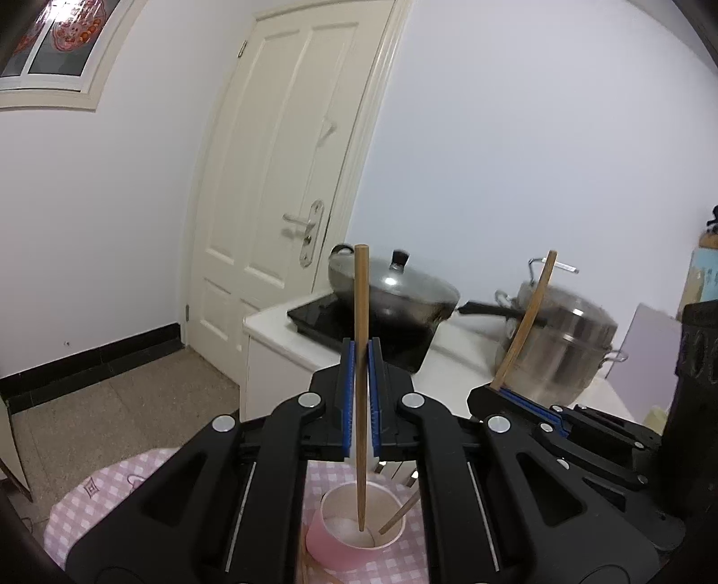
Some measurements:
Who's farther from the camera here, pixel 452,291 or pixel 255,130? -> Pixel 255,130
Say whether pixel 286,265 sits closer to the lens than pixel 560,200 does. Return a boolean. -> False
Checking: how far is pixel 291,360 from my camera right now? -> 49.0cm
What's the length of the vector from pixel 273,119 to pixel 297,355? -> 101.0cm
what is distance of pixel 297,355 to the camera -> 48.4cm
